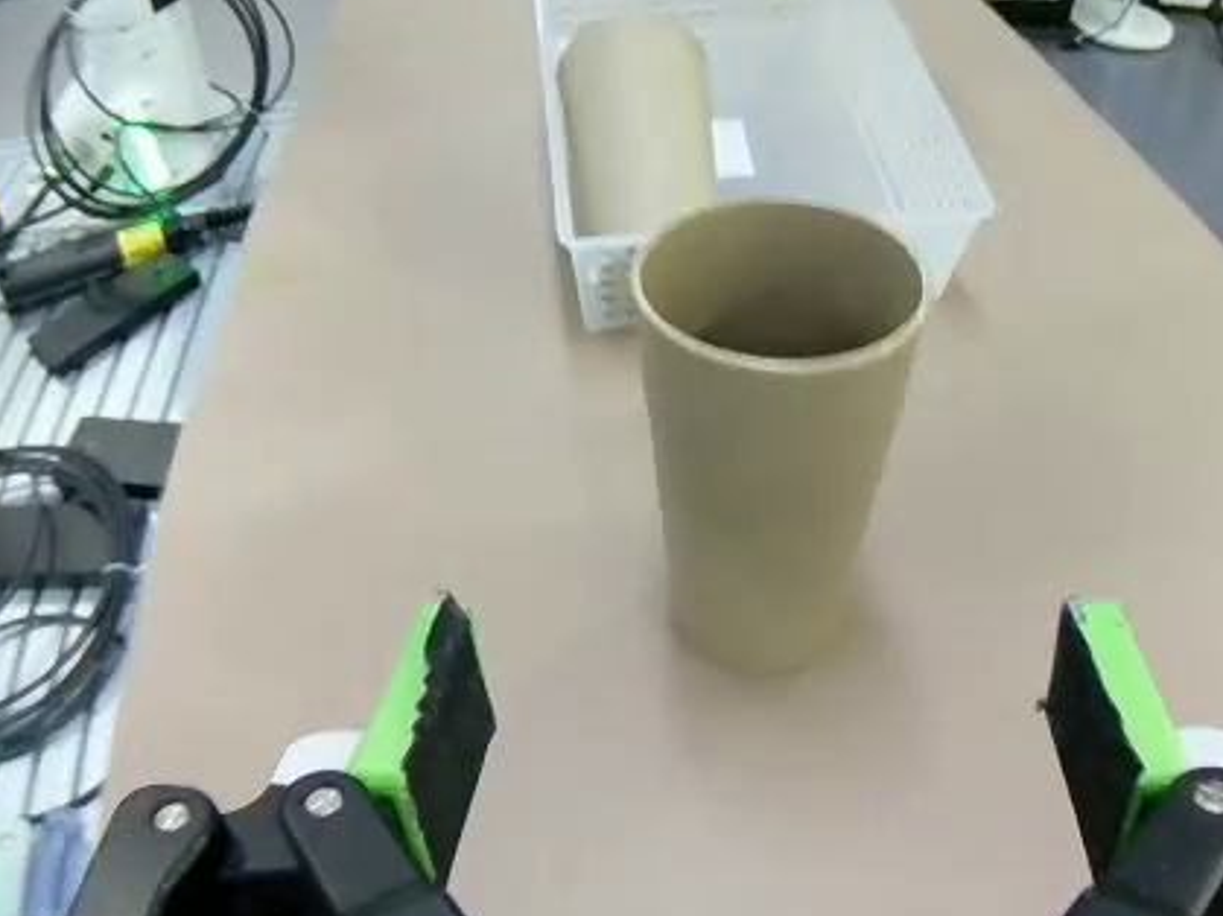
Sliding the tan cup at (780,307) over to the basket at (833,115) would move it in the image in this vertical direction: up.
the basket at (833,115) is the destination; in depth from the camera, the tan cup goes farther
To bring the basket at (833,115) to the horizontal middle of the image, push it to the left.
